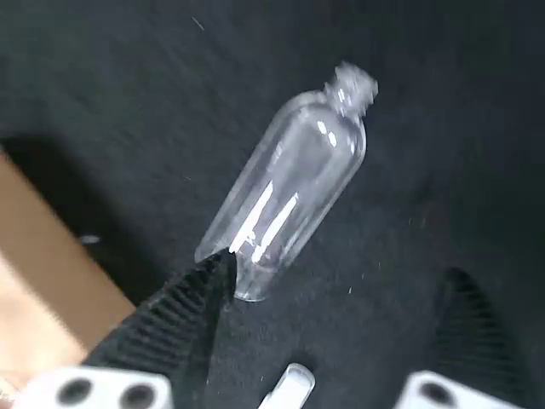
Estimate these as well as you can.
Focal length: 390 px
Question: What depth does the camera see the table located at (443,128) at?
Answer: 6.9 in.

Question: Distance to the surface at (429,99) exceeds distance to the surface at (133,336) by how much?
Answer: 3.3 in.

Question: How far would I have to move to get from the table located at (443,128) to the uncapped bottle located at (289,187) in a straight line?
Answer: 3.0 in.

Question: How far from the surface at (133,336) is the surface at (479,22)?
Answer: 6.9 in.

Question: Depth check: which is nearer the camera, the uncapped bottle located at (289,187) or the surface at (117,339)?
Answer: The surface at (117,339).

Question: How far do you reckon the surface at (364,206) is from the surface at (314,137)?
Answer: 1.7 in.

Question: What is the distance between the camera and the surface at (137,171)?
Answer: 8.1 in.

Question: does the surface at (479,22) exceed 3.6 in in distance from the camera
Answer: Yes.

